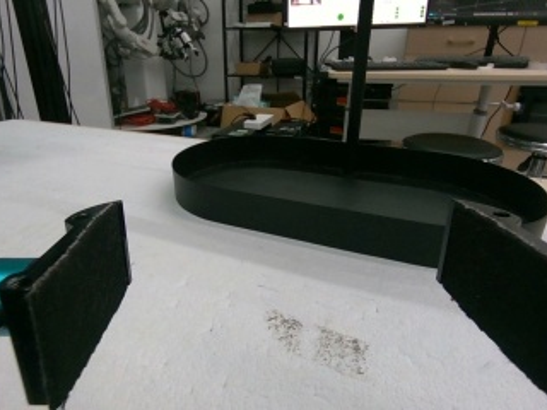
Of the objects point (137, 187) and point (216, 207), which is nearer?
point (216, 207)

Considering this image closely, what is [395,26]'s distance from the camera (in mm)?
1635

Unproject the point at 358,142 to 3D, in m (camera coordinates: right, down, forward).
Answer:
(0.082, -0.061, 0.373)

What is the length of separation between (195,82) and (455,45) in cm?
201.5

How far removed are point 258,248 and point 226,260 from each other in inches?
1.03

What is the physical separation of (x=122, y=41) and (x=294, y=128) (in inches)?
58.74

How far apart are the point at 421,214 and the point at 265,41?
10.265ft

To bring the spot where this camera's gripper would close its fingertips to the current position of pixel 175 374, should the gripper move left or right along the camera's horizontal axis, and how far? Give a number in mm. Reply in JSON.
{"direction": "left", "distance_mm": 42}

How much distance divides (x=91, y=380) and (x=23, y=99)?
1.874 m

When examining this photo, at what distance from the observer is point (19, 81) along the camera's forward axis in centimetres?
156.6

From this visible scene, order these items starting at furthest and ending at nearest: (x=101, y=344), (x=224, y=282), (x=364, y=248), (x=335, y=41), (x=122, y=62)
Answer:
(x=335, y=41) → (x=122, y=62) → (x=364, y=248) → (x=224, y=282) → (x=101, y=344)

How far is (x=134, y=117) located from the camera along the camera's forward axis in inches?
99.31

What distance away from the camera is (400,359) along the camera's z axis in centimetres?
17.0

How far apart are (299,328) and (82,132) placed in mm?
504

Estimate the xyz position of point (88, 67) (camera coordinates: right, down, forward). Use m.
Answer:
(-1.077, -0.800, 2.070)

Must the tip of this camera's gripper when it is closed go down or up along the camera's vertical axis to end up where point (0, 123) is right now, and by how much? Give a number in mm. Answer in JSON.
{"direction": "up", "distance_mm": 148}

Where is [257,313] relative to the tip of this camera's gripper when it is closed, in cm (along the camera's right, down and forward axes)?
(-0.9, 5.1, 8.2)

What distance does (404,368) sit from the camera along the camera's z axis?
0.544ft

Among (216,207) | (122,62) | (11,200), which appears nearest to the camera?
(216,207)

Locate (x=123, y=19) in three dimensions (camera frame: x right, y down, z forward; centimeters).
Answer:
(-100.9, -125.2, 242.0)

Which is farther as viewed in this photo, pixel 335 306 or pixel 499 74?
pixel 499 74

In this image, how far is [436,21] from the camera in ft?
5.318

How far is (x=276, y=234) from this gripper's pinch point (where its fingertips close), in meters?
0.158

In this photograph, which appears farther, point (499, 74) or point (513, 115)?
point (513, 115)

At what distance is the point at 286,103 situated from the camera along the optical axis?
2.765 m

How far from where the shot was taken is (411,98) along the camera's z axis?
244.4cm

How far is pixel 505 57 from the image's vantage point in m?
1.606
